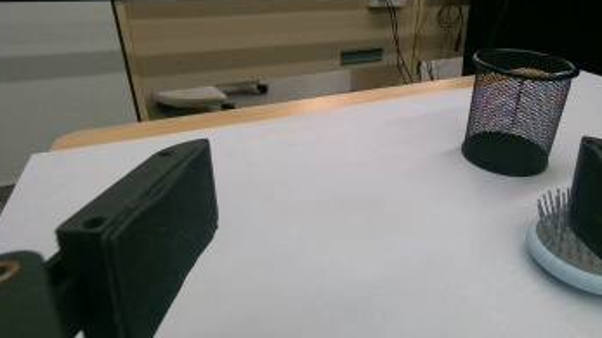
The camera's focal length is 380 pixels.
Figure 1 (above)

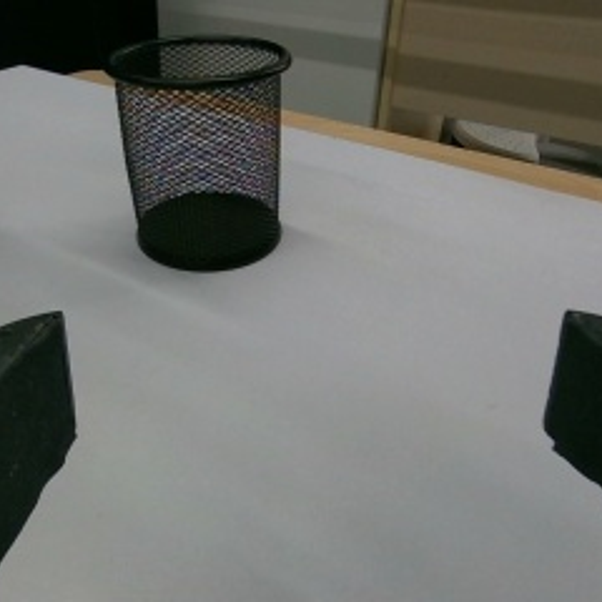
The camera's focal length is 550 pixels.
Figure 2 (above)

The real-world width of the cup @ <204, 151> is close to 7.8 centimeters.
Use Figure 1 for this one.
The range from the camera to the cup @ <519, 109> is 31.9 centimeters.
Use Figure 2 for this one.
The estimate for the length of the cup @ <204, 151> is 12.8 centimeters.
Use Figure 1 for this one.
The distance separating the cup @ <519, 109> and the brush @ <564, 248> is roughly 12.4 centimeters.
